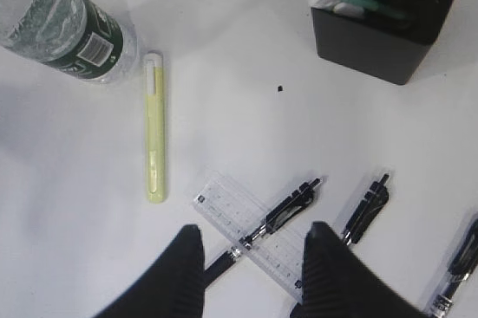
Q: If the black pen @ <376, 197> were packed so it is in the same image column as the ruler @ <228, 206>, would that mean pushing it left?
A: yes
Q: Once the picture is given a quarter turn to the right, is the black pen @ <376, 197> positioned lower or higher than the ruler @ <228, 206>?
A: lower
